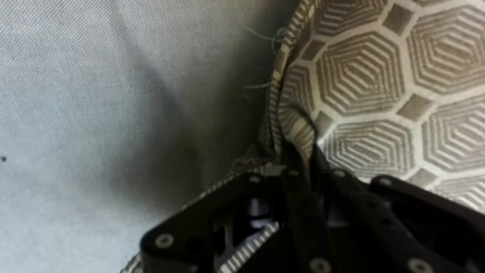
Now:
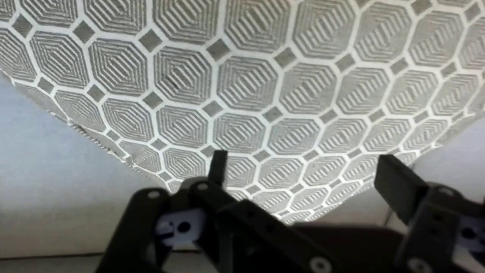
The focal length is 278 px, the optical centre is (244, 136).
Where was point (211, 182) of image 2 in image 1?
on the gripper
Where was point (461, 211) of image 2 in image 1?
on the gripper
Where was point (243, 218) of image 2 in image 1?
on the gripper
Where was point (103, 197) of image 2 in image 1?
out of view
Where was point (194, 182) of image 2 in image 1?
on the gripper
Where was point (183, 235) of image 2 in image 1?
on the gripper
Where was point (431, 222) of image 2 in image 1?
on the gripper
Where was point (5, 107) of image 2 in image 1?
out of view
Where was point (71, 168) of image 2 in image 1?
out of view
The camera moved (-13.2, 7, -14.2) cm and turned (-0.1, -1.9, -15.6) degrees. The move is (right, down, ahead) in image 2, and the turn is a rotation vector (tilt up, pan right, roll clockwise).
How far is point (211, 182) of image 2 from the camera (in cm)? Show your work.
Same point in image 1: it moves with the camera, so can't triangulate
Estimated depth ≈ 12.0 cm
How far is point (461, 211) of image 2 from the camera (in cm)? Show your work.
Same point in image 1: it moves with the camera, so can't triangulate
Estimated depth ≈ 10.6 cm
